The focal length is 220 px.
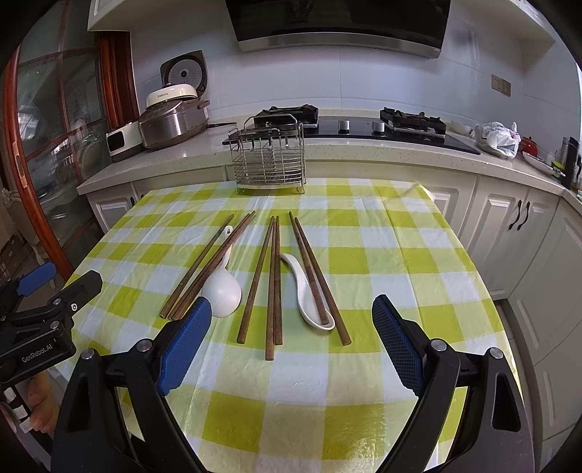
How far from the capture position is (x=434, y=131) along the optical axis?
0.601 metres

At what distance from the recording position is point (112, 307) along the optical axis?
26.3cm

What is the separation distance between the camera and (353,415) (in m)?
0.155

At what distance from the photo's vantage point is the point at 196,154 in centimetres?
53.8

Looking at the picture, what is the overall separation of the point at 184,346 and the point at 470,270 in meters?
0.382

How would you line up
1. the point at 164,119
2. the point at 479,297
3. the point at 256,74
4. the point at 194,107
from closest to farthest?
the point at 479,297 → the point at 164,119 → the point at 194,107 → the point at 256,74

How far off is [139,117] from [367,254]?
988mm

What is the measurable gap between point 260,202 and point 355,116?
28.46 inches

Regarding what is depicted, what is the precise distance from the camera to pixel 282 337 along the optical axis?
22.9 cm

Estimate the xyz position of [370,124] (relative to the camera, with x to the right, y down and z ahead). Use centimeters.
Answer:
(28.5, -42.3, 70.4)

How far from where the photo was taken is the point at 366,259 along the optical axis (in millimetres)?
317

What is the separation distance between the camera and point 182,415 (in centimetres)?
15.4

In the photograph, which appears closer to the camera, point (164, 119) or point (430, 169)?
point (430, 169)

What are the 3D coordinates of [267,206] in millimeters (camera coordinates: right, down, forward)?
(-51, -71, 462)

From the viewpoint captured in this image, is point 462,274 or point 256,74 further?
point 256,74

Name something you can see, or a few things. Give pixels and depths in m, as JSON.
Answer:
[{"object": "counter", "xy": [327, 400], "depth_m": 0.171}]

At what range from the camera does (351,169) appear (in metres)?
0.530
